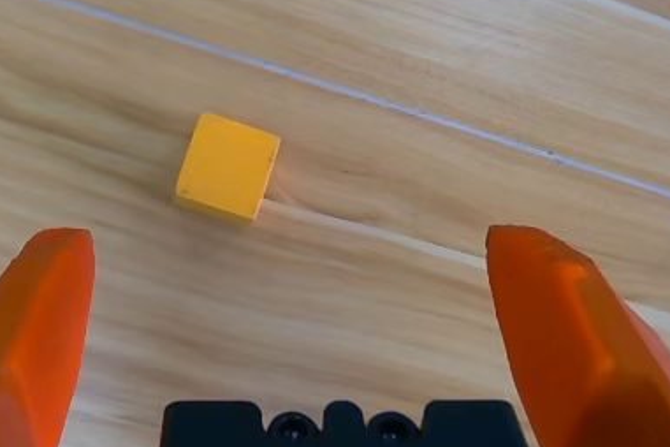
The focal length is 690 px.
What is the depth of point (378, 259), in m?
0.357
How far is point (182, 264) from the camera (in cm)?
34.2
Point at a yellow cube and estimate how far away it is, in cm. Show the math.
Position in the image: (231, 155)
Edges: (212, 214), (242, 124)
Apparent size = √((242 - 212)² + (214 - 124)²) = 95 px
Actual size ≈ 4.3 cm
Depth = focal length · actual size / apparent size = 690 · 4.3 / 95 = 31.2 cm
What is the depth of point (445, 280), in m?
0.361
